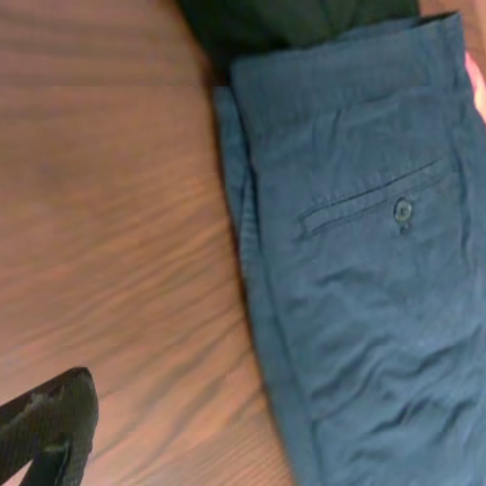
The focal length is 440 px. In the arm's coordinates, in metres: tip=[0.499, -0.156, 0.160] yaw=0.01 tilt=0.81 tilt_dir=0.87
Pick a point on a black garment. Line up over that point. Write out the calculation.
Black garment: at (240, 27)
Going straight down, the gripper lands at: (132, 346)
Offset right in the picture ~ 0.041 m
Offset up in the picture ~ 0.180 m
Picture right, in the arm's axes = (cos(yaw), sin(yaw)) = (cos(0.01), sin(0.01)) = (1.000, 0.010)
Picture up, in the arm's axes = (-sin(yaw), cos(yaw)) = (-0.010, 1.000)
Move = offset right * picture right + offset up * picture up = 0.041 * (1.000, 0.010) + 0.180 * (-0.010, 1.000) = (0.039, 0.180) m
Goal = tip + move = (0.499, -0.156) + (0.039, 0.180) = (0.538, 0.024) m
Distance to move = sqrt(0.039**2 + 0.180**2) = 0.184 m
Lined up before moving (within 0.02 m)? 0.184 >= 0.02, so no
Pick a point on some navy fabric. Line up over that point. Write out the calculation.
Navy fabric: at (400, 332)
Going straight down, the gripper lands at: (132, 346)
Offset right in the picture ~ 0.163 m
Offset up in the picture ~ 0.004 m
Picture right, in the arm's axes = (cos(yaw), sin(yaw)) = (cos(0.01), sin(0.01)) = (1.000, 0.010)
Picture up, in the arm's axes = (-sin(yaw), cos(yaw)) = (-0.010, 1.000)
Move = offset right * picture right + offset up * picture up = 0.163 * (1.000, 0.010) + 0.004 * (-0.010, 1.000) = (0.163, 0.006) m
Goal = tip + move = (0.499, -0.156) + (0.163, 0.006) = (0.662, -0.150) m
Distance to move = sqrt(0.163**2 + 0.006**2) = 0.163 m
Lined up before moving (within 0.02 m)? 0.163 >= 0.02, so no
